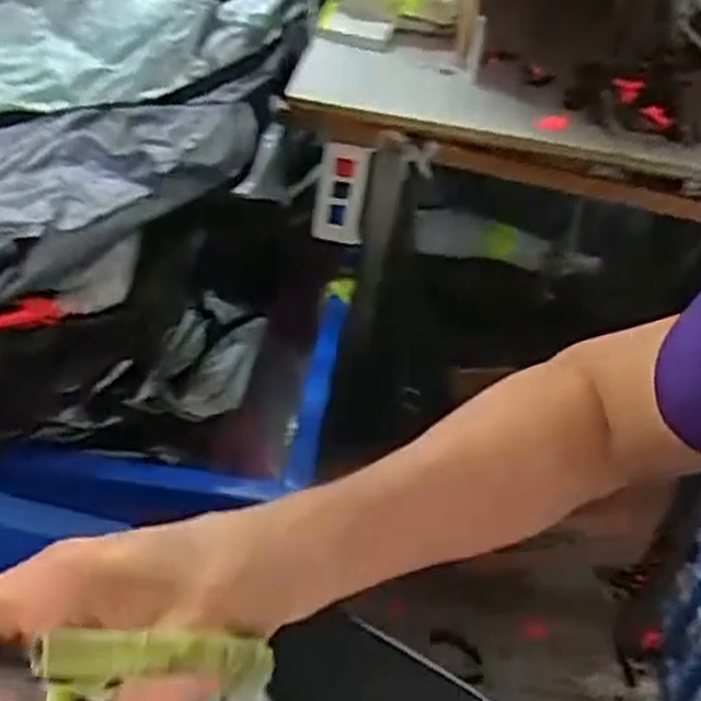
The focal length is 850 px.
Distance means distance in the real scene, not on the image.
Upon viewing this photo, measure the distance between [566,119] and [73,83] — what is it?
42.1 centimetres

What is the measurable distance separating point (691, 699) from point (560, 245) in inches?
22.75

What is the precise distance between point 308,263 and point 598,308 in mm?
467

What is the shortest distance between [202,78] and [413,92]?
1.091ft

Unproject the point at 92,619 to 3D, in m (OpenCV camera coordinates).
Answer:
(-0.079, 0.082, 0.260)

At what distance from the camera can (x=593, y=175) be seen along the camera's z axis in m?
0.75

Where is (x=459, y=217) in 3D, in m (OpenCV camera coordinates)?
(0.141, -0.173, 1.107)

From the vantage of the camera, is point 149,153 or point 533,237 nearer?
point 149,153

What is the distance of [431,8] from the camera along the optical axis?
2.614 ft

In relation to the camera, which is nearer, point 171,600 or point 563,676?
point 171,600

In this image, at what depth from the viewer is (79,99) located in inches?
21.19

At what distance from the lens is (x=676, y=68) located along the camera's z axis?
36.16 inches

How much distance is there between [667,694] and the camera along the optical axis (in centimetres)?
109.3

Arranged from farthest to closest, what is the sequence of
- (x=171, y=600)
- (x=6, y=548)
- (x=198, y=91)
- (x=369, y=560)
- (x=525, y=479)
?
(x=6, y=548)
(x=198, y=91)
(x=525, y=479)
(x=369, y=560)
(x=171, y=600)

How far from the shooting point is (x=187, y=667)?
9.49 inches

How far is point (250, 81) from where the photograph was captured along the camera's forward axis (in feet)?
1.65

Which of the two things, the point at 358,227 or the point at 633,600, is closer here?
the point at 358,227

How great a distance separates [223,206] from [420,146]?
21.1cm

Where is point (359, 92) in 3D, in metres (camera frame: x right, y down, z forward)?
(0.009, -0.245, 0.799)

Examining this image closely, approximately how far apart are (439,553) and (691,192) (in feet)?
1.71

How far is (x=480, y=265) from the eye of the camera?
1.19 m

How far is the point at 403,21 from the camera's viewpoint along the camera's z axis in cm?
81.8

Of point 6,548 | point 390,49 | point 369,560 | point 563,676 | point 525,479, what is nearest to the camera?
point 369,560
